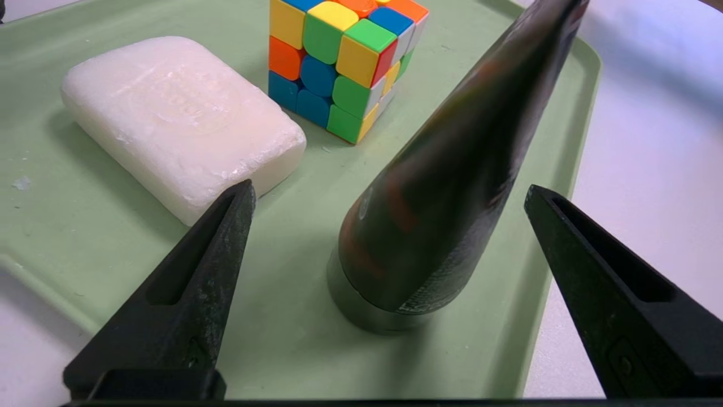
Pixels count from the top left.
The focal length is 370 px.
The image puts pixel (223, 297) at a depth of 9 cm.
The distance from the camera to pixel (460, 24) exceeds that to pixel (360, 239) by 20 cm.
The depth of pixel (547, 119) minus the depth of pixel (107, 175) comes out to 11 cm.
The camera depth at pixel (68, 43) is 18 cm.
Pixel (673, 369) appears at a camera distance of 6 cm.
